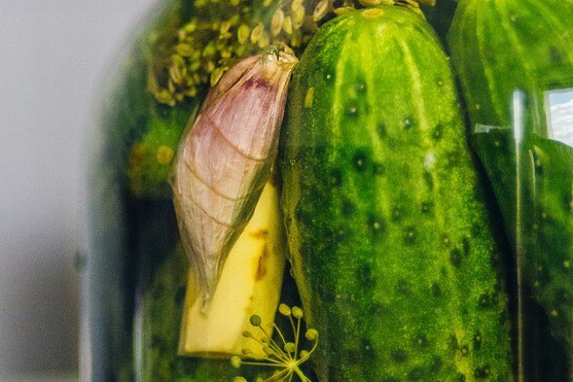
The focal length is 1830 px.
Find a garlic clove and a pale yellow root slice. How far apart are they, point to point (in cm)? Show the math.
Garlic clove: at (229, 157), depth ~ 33.1 cm
Pale yellow root slice: at (240, 288), depth ~ 32.9 cm
Gap across the image ~ 2.4 cm
Depth gap = 33.1 - 32.9 = 0.2 cm
Distance = sqrt(gap across the image**2 + depth gap**2) = sqrt(2.4**2 + 0.2**2) = 2.4 cm
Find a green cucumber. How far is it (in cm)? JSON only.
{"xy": [394, 236], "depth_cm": 31.5}
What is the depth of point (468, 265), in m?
0.32
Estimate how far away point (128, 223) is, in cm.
36.6
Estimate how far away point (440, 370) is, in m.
0.31
